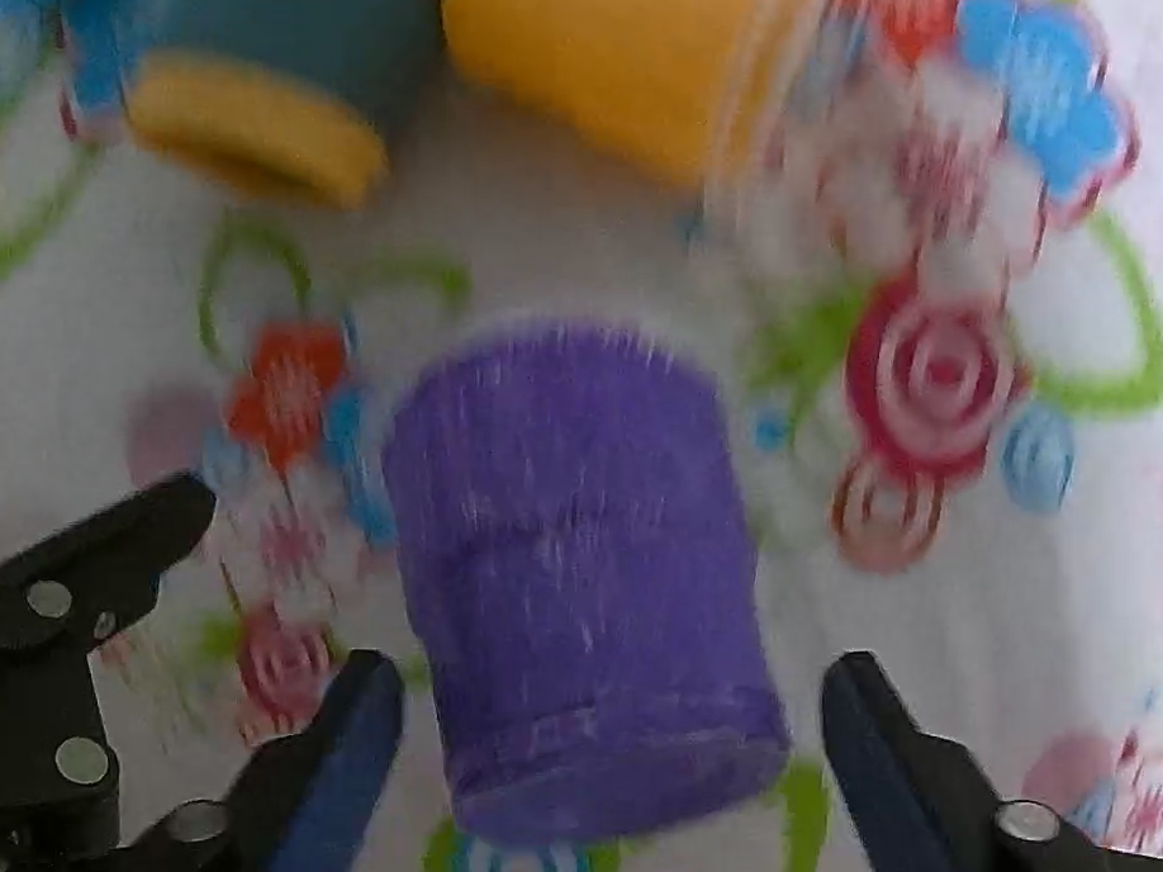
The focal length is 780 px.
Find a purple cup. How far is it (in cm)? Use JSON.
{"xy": [577, 557], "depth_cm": 10.9}
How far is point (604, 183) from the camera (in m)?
0.188
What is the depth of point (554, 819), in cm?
11.2
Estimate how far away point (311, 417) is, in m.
0.189
